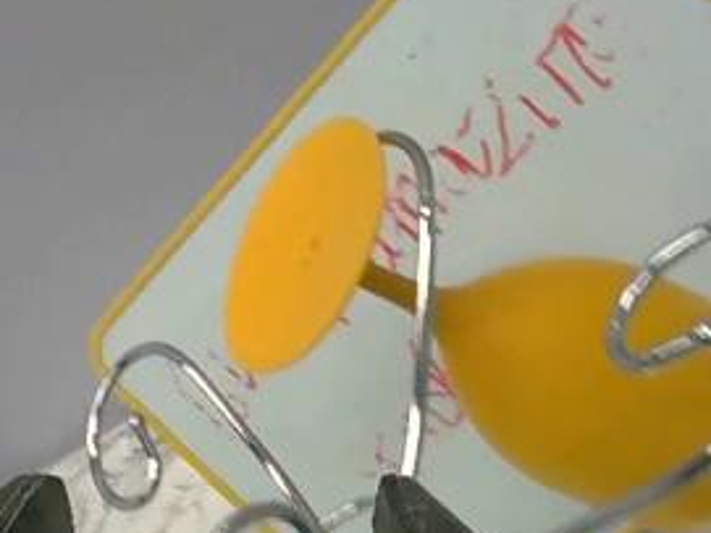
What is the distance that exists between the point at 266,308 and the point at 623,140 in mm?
271

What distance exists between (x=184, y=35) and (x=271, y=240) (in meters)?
0.341

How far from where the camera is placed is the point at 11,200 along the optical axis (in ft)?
2.317

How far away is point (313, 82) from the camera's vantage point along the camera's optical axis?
518mm

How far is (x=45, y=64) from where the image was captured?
617mm

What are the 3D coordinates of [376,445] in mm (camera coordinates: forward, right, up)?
(545, 10, -95)

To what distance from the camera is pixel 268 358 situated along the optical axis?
0.906 ft

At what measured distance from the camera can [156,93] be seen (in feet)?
2.103

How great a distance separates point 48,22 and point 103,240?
0.197 meters

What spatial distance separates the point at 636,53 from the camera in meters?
0.497

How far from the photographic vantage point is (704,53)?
49.3cm

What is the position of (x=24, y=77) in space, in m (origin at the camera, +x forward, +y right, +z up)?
(0.622, -0.202, 0.115)

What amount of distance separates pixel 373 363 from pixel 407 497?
1.345ft

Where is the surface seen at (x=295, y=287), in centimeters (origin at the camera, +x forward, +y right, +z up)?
(28.1, -1.7, -0.6)

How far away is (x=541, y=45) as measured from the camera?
502mm

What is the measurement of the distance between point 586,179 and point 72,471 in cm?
65.0

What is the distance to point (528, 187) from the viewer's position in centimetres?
51.3
